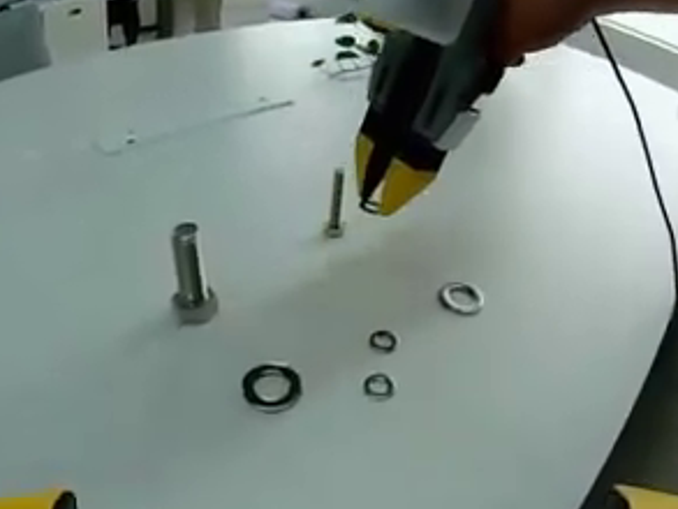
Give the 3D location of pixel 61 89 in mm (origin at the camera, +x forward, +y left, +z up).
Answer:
(764, 507, 314)

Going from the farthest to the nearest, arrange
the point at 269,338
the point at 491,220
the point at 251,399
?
the point at 491,220
the point at 269,338
the point at 251,399

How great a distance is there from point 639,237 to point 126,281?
0.520 meters

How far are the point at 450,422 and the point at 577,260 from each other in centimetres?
24.2

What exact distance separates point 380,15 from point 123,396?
25.5cm

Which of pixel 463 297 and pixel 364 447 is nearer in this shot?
pixel 364 447

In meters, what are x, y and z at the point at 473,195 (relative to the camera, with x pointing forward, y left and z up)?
(0.506, -0.143, 0.064)

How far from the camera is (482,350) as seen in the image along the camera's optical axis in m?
0.318

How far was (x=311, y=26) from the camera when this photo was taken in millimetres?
1334

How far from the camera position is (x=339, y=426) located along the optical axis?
0.260 m

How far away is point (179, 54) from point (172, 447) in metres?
0.948

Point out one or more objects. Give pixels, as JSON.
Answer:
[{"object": "small upright bolt", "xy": [339, 202]}]

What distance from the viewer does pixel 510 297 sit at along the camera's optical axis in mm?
369

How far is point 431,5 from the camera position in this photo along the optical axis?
8.77 inches

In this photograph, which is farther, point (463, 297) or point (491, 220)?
point (491, 220)

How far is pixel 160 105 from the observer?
2.219 feet

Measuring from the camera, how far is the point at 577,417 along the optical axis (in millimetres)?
274

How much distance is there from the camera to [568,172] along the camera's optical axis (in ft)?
1.979
